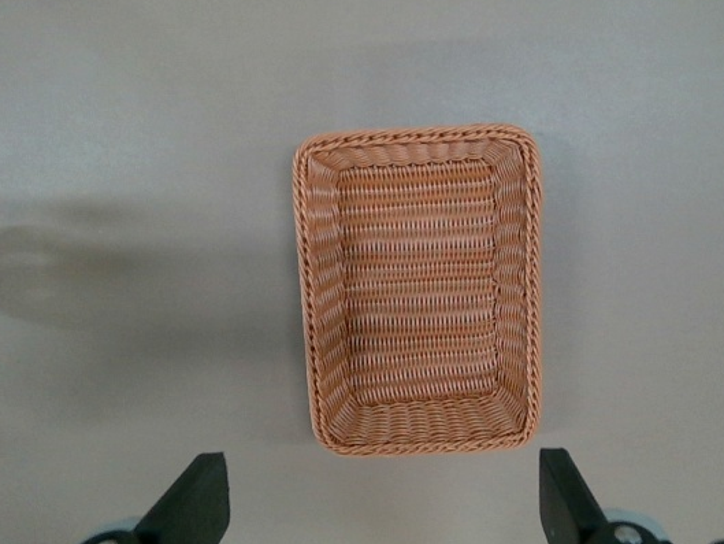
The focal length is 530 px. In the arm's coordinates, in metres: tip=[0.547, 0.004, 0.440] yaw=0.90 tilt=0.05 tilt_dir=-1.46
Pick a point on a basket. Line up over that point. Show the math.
Basket: at (416, 137)
Going straight down, the gripper lands at: (420, 260)
Offset right in the picture: about -0.002 m
Offset up in the picture: about 0.129 m
Picture right, in the arm's axes = (cos(yaw), sin(yaw)) = (cos(0.90), sin(0.90)) = (0.622, 0.783)
Picture up, in the arm's axes = (-sin(yaw), cos(yaw)) = (-0.783, 0.622)
Move = offset right * picture right + offset up * picture up = -0.002 * (0.622, 0.783) + 0.129 * (-0.783, 0.622) = (-0.102, 0.079) m
Goal = tip + move = (0.547, 0.004) + (-0.102, 0.079) = (0.445, 0.083) m
Distance to move = sqrt((-0.102)^2 + 0.079^2) = 0.129 m
Lined up to begin with (within 0.02 m)? 0.129 >= 0.02, so no
